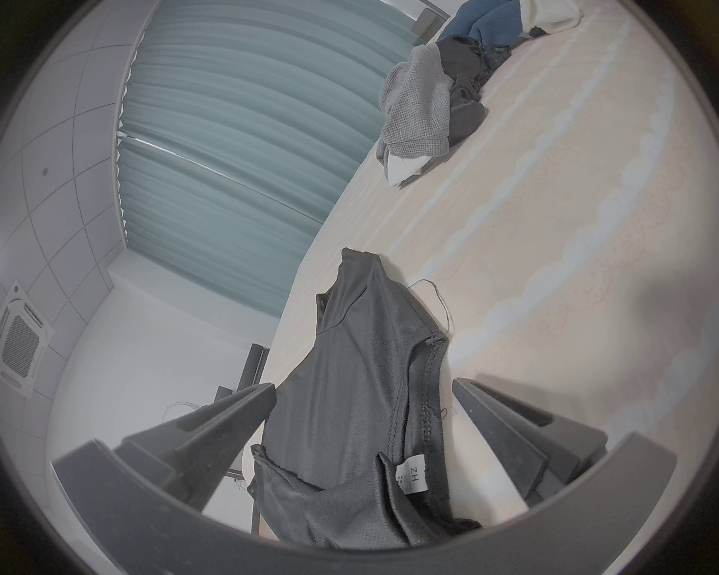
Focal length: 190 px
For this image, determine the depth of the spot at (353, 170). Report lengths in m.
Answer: 1.330 meters
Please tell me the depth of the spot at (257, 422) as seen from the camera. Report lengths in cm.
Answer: 7.0 centimeters
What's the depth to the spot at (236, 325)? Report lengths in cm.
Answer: 228.6 centimeters
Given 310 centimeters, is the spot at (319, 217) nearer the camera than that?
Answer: yes
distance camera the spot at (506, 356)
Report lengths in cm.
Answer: 8.2 centimeters
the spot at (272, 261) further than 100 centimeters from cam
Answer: yes
